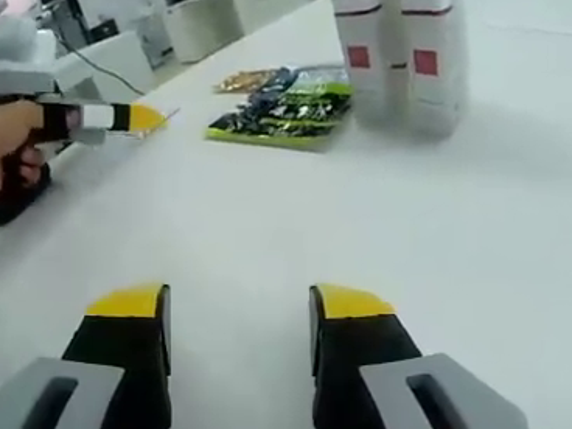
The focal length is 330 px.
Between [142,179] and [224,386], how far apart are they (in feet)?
0.626

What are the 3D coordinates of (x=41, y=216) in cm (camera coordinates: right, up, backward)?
(-22.2, -1.4, -24.3)

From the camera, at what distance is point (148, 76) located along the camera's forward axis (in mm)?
1793

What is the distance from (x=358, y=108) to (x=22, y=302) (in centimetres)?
27.6

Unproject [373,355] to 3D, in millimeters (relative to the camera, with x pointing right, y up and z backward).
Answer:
(23, -37, -78)

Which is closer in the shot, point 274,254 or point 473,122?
point 274,254

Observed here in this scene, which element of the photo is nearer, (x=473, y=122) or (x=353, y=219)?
(x=353, y=219)

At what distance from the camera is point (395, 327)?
0.089 m

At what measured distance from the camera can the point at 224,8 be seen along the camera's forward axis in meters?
3.073

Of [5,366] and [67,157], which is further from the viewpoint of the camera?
[67,157]

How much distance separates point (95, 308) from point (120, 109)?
239 mm

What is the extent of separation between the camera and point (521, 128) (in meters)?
0.183

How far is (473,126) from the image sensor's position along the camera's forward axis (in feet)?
0.655

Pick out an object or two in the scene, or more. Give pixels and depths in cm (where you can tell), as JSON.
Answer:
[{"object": "upright bottles", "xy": [429, 44], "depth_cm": 15.3}, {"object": "worktop", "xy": [544, 184]}]

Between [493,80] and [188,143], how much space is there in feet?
0.939

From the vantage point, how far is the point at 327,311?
9.8 cm

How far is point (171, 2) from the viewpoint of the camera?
2.838 meters

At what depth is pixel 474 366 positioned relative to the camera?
10.1 cm
